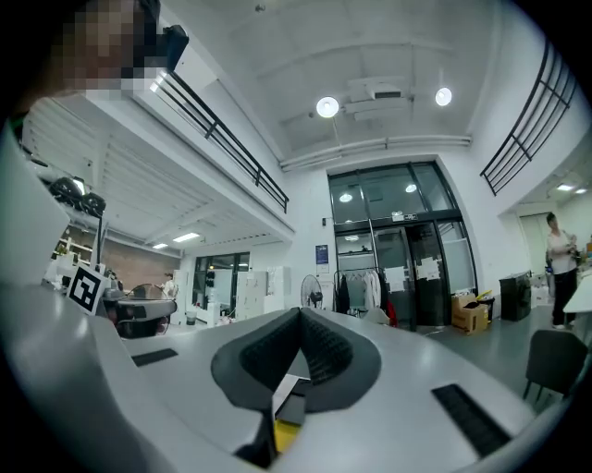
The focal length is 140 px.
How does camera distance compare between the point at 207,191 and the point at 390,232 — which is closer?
the point at 207,191

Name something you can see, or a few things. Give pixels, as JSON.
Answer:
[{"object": "box", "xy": [283, 432]}]

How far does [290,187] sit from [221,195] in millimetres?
2881

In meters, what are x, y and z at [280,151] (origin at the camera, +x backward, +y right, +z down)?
(-3.919, -0.587, -2.731)

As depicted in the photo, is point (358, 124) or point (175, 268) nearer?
point (358, 124)

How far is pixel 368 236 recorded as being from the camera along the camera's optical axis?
3405 millimetres

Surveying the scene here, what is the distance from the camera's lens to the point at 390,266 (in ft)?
9.95

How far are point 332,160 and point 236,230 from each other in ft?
12.02

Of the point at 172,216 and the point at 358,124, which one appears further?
the point at 358,124

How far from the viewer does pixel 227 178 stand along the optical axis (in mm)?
1830

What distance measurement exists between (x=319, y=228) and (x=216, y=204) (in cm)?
243.7

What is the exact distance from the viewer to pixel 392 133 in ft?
11.65

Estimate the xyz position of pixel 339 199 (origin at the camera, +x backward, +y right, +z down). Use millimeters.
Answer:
(-4065, 1225, -1197)

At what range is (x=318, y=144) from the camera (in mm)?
4419

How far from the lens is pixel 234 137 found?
2215mm

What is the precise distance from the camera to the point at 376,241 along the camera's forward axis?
3314 mm

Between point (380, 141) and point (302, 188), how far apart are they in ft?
9.06

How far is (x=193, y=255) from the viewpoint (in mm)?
5348
